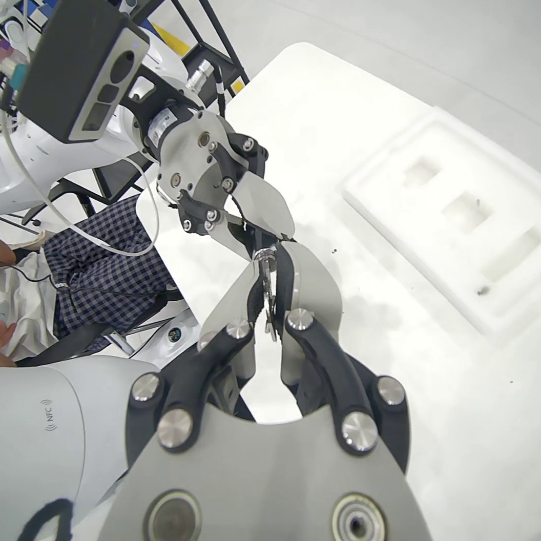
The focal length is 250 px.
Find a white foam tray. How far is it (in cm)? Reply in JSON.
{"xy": [467, 216], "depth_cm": 34.8}
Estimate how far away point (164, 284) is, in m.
0.686
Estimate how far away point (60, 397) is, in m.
0.291
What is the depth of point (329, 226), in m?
0.446
